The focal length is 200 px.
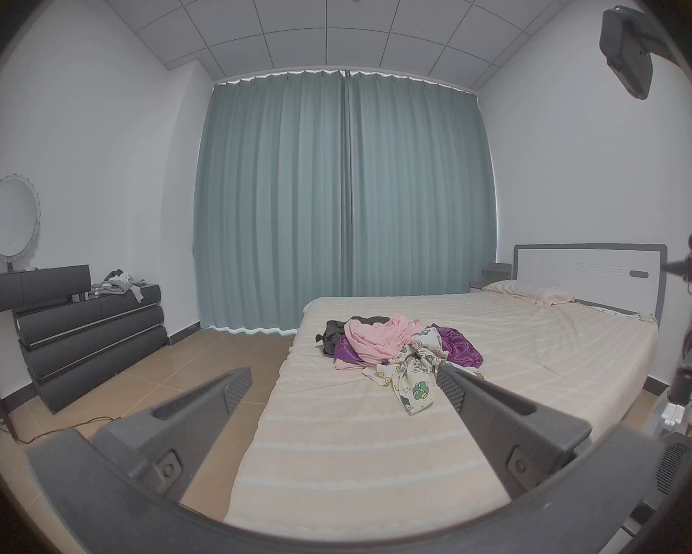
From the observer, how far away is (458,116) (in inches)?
67.87

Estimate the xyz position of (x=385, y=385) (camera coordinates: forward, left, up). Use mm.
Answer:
(471, -101, -279)

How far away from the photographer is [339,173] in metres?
1.73

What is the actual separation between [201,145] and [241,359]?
2190mm

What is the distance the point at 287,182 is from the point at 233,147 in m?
0.75

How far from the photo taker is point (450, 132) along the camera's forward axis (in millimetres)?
1744

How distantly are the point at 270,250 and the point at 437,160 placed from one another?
6.343 feet

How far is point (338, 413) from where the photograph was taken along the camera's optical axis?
0.38 metres

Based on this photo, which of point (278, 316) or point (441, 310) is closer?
point (441, 310)

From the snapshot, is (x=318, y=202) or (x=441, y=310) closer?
(x=441, y=310)

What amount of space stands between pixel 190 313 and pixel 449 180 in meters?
3.02

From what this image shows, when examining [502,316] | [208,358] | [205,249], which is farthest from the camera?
[205,249]

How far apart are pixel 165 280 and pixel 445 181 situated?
2.84m

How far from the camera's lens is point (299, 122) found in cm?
164.4

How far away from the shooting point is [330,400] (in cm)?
42.4

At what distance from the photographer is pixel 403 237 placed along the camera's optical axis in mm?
1840

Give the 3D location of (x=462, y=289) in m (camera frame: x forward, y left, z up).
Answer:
(1.965, -1.265, -0.139)

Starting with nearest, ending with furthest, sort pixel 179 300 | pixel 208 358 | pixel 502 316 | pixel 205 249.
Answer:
pixel 502 316
pixel 208 358
pixel 179 300
pixel 205 249

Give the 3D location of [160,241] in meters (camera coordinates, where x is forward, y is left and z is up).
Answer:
(1.274, 1.569, 0.291)

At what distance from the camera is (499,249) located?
1900mm

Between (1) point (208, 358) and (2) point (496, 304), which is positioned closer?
(2) point (496, 304)

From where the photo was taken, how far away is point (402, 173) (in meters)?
1.77

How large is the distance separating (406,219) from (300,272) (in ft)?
3.71
